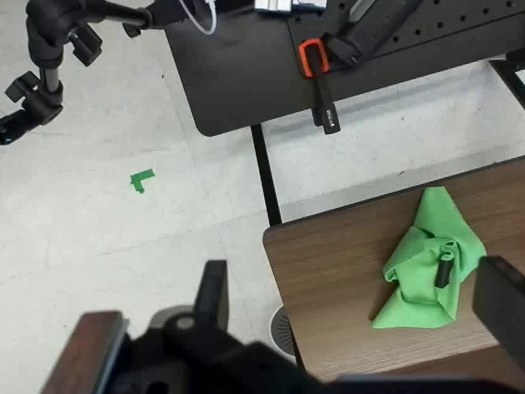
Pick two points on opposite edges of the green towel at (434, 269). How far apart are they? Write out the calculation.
Actual size ≈ 10.9 cm
Endpoints: (393, 250), (463, 283)
Apparent size = √((463 - 393)² + (283 - 250)²) = 77 px
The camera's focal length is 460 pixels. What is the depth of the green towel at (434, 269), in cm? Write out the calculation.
Depth = focal length × actual size / apparent size = 460 × 10.9 / 77 = 65.1 cm
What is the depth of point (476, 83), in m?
1.270
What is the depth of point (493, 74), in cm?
126.2
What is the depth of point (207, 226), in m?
1.431
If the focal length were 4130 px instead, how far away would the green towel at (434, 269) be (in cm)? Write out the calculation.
Depth = focal length × actual size / apparent size = 4130 × 10.9 / 77 = 584.6 cm
